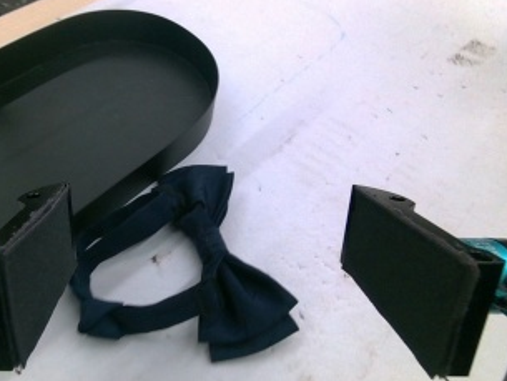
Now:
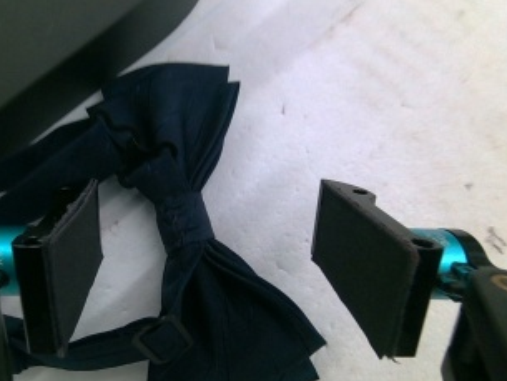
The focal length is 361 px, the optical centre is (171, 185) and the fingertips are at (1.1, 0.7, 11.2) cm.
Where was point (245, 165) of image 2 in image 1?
[241, 218]
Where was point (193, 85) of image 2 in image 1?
[208, 175]
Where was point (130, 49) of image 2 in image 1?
[171, 160]
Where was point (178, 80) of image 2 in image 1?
[200, 173]
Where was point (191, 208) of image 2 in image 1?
[215, 235]
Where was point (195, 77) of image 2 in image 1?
[209, 171]
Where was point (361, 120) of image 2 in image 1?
[304, 192]
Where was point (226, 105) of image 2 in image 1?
[228, 184]
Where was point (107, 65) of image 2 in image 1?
[158, 169]
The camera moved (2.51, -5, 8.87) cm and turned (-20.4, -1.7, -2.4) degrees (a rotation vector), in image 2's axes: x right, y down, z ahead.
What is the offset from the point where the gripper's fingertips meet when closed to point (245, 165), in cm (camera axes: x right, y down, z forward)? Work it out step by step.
Match in image 1: (241, 218)
Lens distortion: small
Without the rotation = (241, 218) rotated by (20.4, 1.7, 2.4) degrees = (256, 90)
Parallax in y = 90 - 165 = -75 px
Pixels from centre = 90 - 185 = -95 px
Depth = (focal length * move down - pixels from centre * move ahead) / parallax = (361 * (-5) - (-95) * 8.87) / (-75) = (-1805 - (-842.65)) / (-75) = -962.35 / (-75) = 12.8 cm
Right of the camera = (x - centre x) * depth / focal length = (245 - 171) * 12.8 / 361 = 2.6 cm
Down from the camera = (y - centre y) * depth / focal length = (165 - 185) * 12.8 / 361 = -0.7 cm
Offset = (right, down, depth) - fingertips = (2.6, -0.7, 12.8) - (1.1, 0.7, 11.2) = (1.5, -1.4, 1.6) cm
Would closing now pinch that exact spot? no
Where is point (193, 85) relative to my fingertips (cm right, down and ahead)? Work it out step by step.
Match in image 1: (208, 175)
Lens distortion: small
Without the rotation = (208, 175) rotated by (20.4, 1.7, 2.4) degrees = (226, 41)
Parallax in y = 41 - 85 = -44 px
Pixels from centre = 41 - 185 = -144 px
Depth = (focal length * move down - pixels from centre * move ahead) / parallax = (361 * (-5) - (-144) * 8.87) / (-44) = (-1805 - (-1277.28)) / (-44) = -527.72 / (-44) = 12.0 cm
Right of the camera = (x - centre x) * depth / focal length = (193 - 171) * 12.0 / 361 = 0.7 cm
Down from the camera = (y - centre y) * depth / focal length = (85 - 185) * 12.0 / 361 = -3.3 cm
Offset = (right, down, depth) - fingertips = (0.7, -3.3, 12.0) - (1.1, 0.7, 11.2) = (-0.4, -4.0, 0.8) cm
Would closing now pinch that exact spot? no
